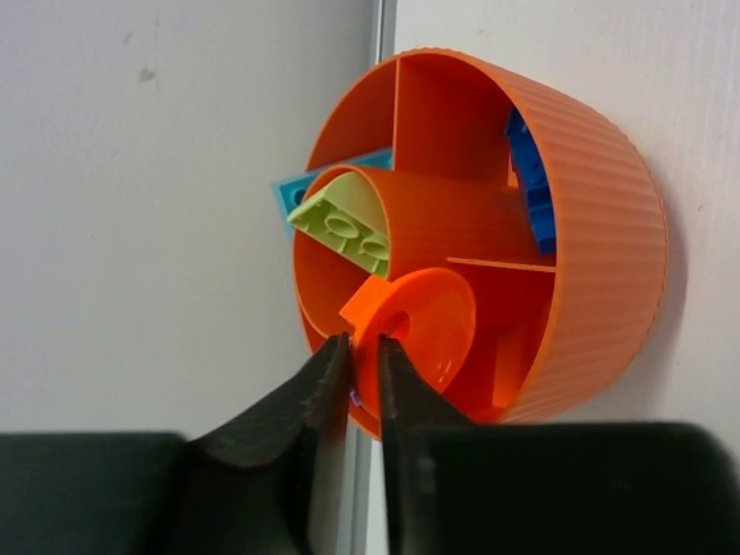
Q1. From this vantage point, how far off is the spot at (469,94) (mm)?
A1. 208 mm

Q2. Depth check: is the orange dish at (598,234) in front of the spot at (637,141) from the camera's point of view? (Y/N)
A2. Y

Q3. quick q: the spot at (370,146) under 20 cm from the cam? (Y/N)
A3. N

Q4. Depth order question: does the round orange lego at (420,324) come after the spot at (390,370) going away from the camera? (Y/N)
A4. Y

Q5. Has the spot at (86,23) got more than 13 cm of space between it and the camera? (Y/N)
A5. Y

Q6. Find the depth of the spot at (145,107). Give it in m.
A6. 0.319 m

